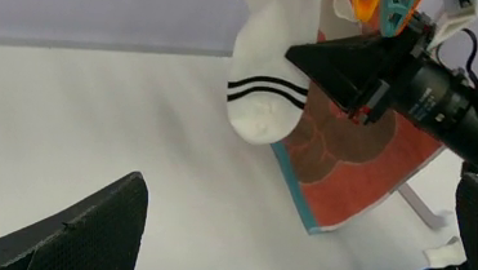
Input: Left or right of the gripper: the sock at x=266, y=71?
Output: I'm going with left.
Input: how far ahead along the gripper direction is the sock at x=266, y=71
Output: Roughly 26.4 centimetres ahead of the tips.
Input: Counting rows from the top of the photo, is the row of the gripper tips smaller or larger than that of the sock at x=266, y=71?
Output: The row number is larger for the gripper tips.
